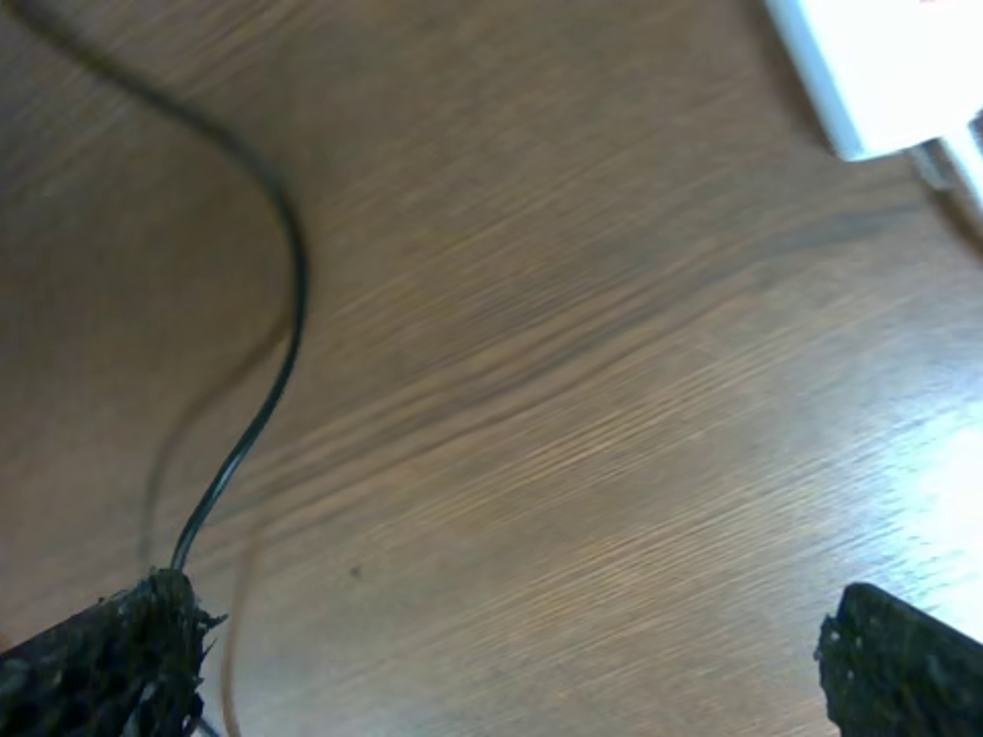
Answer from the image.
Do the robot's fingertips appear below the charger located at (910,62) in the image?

yes

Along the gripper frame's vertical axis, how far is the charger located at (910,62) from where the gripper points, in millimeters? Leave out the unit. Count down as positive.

-72

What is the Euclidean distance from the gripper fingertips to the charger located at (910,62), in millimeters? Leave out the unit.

218

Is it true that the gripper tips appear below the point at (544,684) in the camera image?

no

